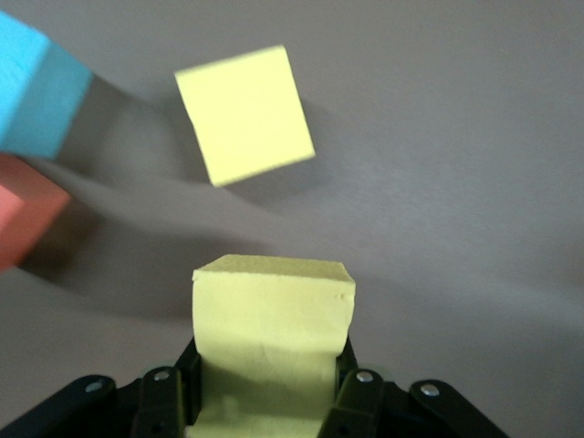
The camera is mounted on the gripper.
Which half of the photo, left or right, would you crop off to get rid of the red block located at (31, 201)?
(1) left
(2) right
(1) left
If someone pokes the right side of the yellow block located at (242, 100) from the camera's perspective, does it slide closer or farther with respect to the red block located at (31, 201)?
(1) closer
(2) farther
(1) closer
If the yellow block located at (242, 100) and the light blue block located at (43, 81) were accidentally swapped, on which side of the yellow block located at (242, 100) would the light blue block located at (43, 81) then be, right or left?
(1) left
(2) right
(2) right
If this picture were rotated 90 degrees counterclockwise, which of the red block located at (31, 201) or the yellow block located at (242, 100) would be further left?
(1) the yellow block
(2) the red block
(1) the yellow block
If the camera panned left, would the light blue block located at (43, 81)'s distance from the centre of the view grow?
(1) yes
(2) no
(2) no
